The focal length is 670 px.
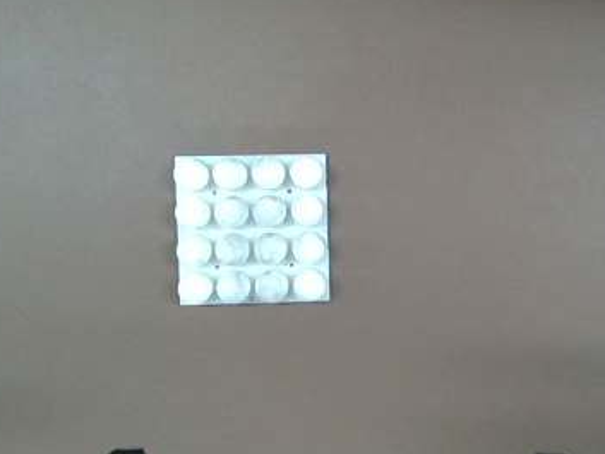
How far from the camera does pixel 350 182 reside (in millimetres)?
577

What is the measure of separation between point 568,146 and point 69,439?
1.656ft

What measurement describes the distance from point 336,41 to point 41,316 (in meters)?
0.34

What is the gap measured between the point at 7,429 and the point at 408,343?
35.3cm

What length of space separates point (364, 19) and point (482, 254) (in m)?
0.23

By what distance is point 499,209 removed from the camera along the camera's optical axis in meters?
0.57

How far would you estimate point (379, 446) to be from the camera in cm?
58.3

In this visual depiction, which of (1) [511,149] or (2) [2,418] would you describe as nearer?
(1) [511,149]

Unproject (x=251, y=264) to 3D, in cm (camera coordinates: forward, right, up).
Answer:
(58.4, -4.3, -3.3)

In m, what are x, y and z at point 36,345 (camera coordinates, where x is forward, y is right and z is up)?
(0.600, -0.225, -0.101)

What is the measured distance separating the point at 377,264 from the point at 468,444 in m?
0.18

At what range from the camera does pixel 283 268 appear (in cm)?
58.2

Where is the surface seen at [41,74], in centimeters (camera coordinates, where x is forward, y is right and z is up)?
(59.2, -21.8, 12.9)

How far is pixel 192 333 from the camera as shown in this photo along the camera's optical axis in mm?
591

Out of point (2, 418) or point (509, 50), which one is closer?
point (509, 50)

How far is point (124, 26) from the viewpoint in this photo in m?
0.59

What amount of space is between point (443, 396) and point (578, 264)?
16.9 centimetres

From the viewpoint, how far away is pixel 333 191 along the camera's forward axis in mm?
579

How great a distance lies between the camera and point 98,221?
1.945ft

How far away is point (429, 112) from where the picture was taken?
571mm
